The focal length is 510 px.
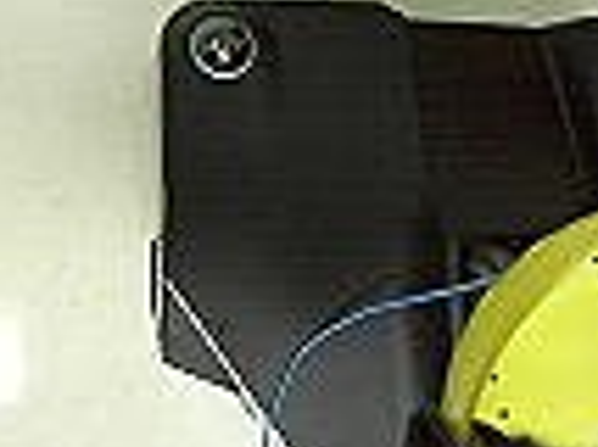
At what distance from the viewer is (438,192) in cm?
47.7

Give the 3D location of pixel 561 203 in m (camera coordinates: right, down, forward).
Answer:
(0.268, -0.020, 0.493)

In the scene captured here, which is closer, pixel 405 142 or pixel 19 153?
pixel 405 142

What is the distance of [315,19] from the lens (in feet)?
1.532

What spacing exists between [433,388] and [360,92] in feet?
0.865

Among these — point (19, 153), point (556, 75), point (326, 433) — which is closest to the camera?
point (326, 433)

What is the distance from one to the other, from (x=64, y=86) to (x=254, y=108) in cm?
39.2

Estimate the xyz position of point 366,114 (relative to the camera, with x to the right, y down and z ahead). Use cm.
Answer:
(6.1, -9.9, 45.4)

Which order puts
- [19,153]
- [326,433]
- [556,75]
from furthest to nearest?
1. [19,153]
2. [556,75]
3. [326,433]

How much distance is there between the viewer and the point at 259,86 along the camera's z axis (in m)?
0.451

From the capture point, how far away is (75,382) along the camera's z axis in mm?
699

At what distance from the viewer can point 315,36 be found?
0.464 meters

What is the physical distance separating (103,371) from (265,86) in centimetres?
46.1

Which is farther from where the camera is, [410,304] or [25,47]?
[25,47]

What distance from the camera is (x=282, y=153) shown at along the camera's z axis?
44.3cm

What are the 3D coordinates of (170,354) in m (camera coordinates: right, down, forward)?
(-0.104, 0.108, 0.432)

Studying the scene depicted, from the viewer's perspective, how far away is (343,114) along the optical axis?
1.486ft

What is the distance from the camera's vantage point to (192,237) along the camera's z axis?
0.425 meters

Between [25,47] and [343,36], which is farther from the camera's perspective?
[25,47]

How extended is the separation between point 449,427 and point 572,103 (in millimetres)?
497

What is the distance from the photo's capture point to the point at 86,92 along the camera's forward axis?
2.358ft

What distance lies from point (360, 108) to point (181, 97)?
15.6cm

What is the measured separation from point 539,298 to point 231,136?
347 mm
